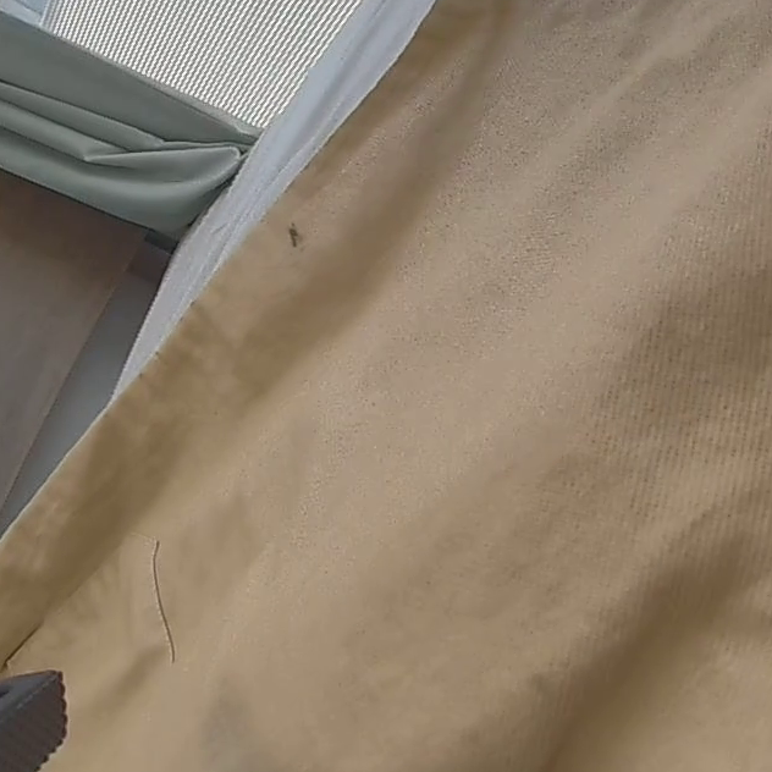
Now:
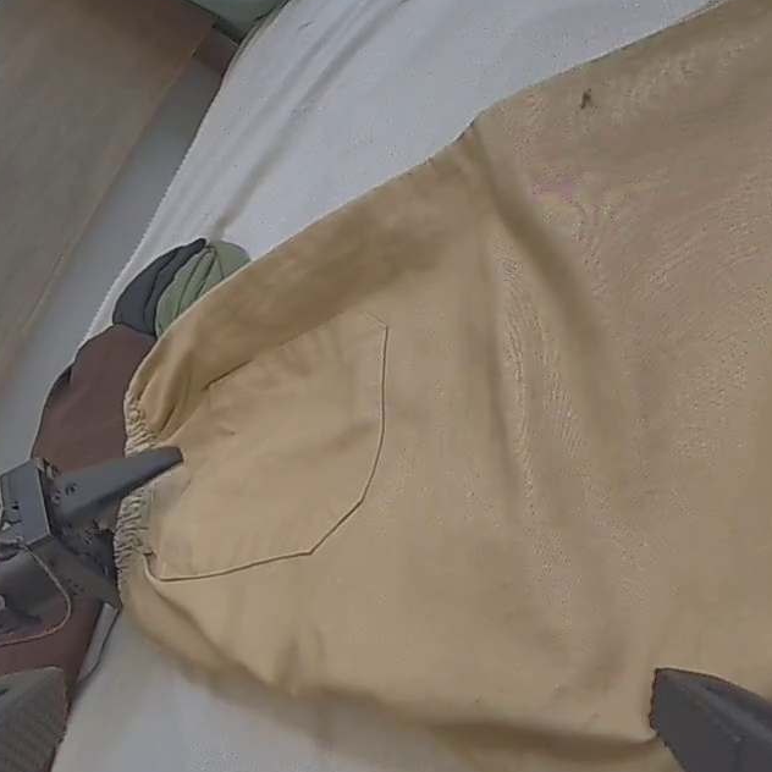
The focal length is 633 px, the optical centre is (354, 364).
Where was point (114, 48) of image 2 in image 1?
[39, 275]
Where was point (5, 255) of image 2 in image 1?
out of view
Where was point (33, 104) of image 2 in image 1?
out of view
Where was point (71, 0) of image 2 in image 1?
out of view
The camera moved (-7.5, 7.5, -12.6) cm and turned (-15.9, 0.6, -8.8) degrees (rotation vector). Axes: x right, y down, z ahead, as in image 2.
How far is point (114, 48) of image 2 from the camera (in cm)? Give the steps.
Same point in image 1: (39, 275)
Lens distortion: too large to triangulate
Depth ≈ 116.0 cm
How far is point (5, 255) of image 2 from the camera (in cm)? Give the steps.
Same point in image 1: out of view, so can't triangulate
Depth ≈ 96.0 cm
